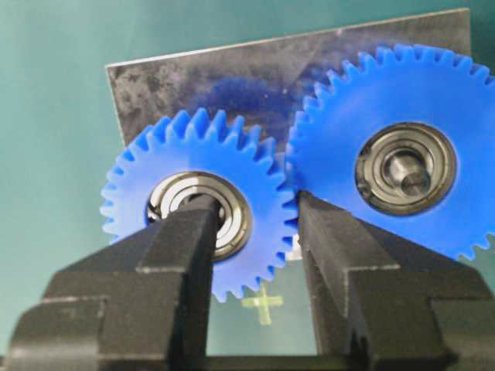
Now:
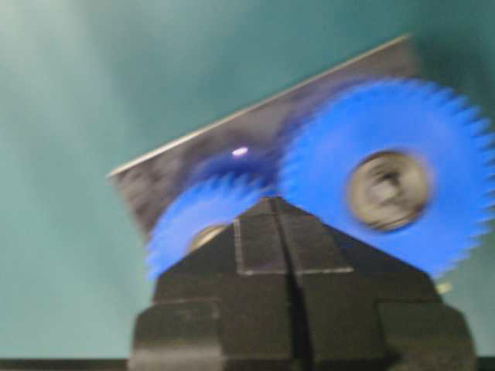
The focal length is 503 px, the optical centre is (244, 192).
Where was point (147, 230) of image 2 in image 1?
[127, 141]
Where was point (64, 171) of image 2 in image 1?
[56, 50]
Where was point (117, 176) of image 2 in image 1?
[113, 72]
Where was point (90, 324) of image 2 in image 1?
[44, 222]
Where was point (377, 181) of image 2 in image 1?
[395, 155]
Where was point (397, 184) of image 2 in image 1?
[416, 164]
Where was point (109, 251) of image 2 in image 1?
[83, 151]
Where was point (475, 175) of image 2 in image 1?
out of view
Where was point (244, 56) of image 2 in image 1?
out of view
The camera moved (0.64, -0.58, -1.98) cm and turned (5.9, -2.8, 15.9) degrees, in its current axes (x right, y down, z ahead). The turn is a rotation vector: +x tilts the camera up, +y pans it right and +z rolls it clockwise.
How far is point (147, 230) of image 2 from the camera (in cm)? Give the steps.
Match in image 1: (127, 141)
Lens distortion: small
Without the rotation = (127, 141) rotated by (-5.9, 2.8, -15.9) degrees = (150, 223)
Disparity in y = 223 − 230 = -7 px, too small to triangulate
Estimated depth ≈ 24.3 cm
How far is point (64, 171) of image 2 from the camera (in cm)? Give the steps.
Match in image 1: (56, 50)
Lens distortion: small
Without the rotation = (56, 50) rotated by (-5.9, 2.8, -15.9) degrees = (63, 157)
Disparity in y = 157 − 171 = -14 px
Pixels from centre = 157 − 192 = -35 px
Depth = (focal length × move down − pixels from centre × move ahead) ÷ disparity = (503 × (-0.58) − (-35) × (-1.98)) ÷ (-14) = (-291.74 − 69.3) ÷ (-14) = -361.04 ÷ (-14) = 25.8 cm
